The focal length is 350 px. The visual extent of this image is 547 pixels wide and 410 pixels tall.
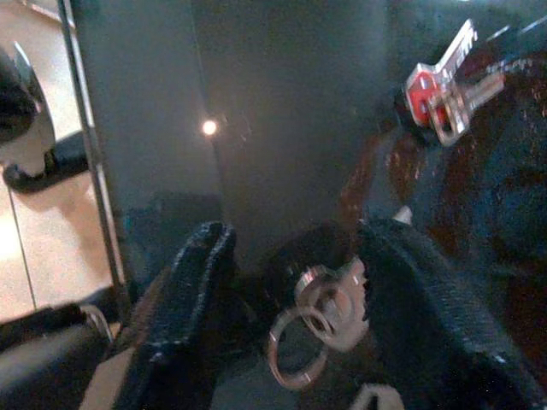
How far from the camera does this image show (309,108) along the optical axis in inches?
5.23

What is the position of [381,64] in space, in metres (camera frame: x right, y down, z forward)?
(0.047, -0.059, 0.149)

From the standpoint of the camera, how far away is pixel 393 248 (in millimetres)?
78

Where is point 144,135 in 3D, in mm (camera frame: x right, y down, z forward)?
(-42, -22, 113)

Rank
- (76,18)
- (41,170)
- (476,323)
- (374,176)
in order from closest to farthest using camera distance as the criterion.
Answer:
(476,323), (76,18), (374,176), (41,170)

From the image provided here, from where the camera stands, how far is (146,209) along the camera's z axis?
11.0cm

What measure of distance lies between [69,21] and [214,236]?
0.292ft

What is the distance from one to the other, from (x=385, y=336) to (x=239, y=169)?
0.070 meters

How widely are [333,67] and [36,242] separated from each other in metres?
0.699

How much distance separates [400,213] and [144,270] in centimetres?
10.2

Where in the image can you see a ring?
(320, 315)

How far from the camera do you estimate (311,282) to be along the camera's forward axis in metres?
0.120

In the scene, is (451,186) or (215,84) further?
(451,186)

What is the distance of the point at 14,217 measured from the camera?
2.047ft

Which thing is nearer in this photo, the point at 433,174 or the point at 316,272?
the point at 316,272

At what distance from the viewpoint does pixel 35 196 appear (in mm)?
635

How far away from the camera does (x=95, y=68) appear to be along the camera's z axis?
0.367 feet

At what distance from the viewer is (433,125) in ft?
0.424
